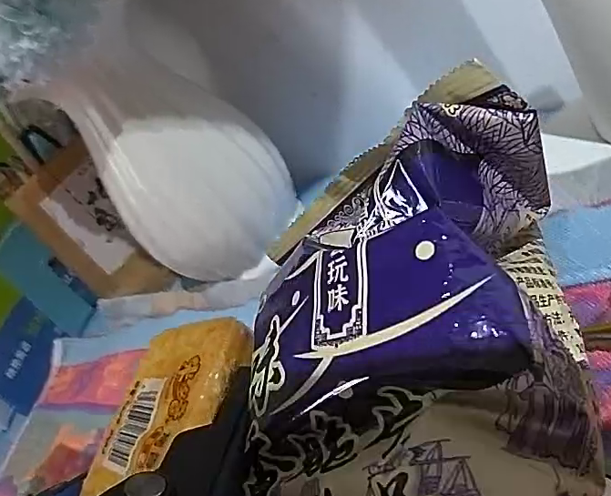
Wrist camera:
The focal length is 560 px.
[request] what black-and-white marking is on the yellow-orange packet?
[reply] it has a barcode printed on it.
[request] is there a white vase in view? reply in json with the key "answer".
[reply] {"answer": "yes"}
[request] Which object lies further away from the lens, the spot at pixel (x=382, y=445) or the spot at pixel (x=237, y=298)?
[reply] The spot at pixel (x=237, y=298).
[request] Compare the depth of the purple chip bag seen at (x=414, y=349) and the spot at pixel (x=182, y=173); which is closer to the camera?
[reply] The purple chip bag seen at (x=414, y=349).
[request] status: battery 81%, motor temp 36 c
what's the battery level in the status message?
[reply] the battery is at 81%.
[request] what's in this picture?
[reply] a shiny snack bag is up close on a colourful cloth, with a yellow-orange packet, a big white vase and a brown paper bag behind it.
[request] depth from camera for the spot at pixel (x=50, y=56)
[reply] 0.214 m.
